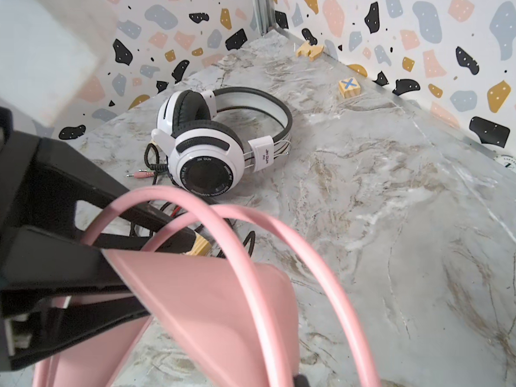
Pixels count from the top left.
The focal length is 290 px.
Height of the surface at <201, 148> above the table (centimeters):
8.8
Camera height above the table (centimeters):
32.8
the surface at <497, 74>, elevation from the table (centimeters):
7.4
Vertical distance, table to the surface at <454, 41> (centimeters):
9.0
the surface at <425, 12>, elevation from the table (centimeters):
11.0
